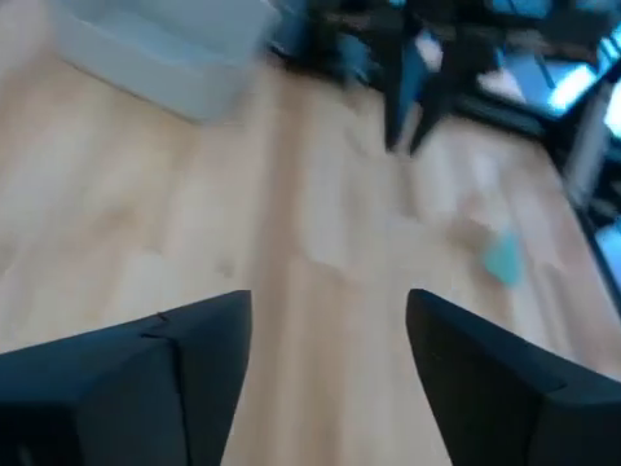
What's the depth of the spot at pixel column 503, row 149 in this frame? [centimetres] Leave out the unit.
58.8
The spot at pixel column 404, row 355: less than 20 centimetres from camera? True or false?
false
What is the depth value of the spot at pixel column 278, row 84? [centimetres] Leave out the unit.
50.4
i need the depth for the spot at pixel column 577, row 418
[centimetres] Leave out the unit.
5.2
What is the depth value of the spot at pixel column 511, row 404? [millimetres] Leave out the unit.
65
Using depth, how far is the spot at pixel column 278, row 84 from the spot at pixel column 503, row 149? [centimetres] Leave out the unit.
32.1
